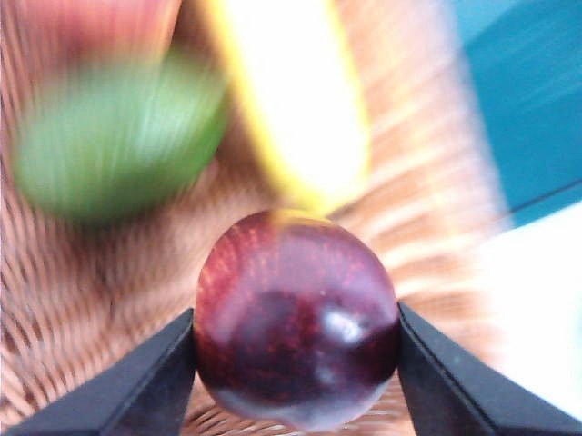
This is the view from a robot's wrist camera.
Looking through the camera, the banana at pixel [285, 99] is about 17.1 cm away.
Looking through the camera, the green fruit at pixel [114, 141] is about 14.9 cm away.
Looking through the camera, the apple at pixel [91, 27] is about 14.9 cm away.
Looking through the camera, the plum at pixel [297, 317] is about 9.4 cm away.
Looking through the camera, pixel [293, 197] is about 21.4 cm away.
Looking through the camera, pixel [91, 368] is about 18.1 cm away.
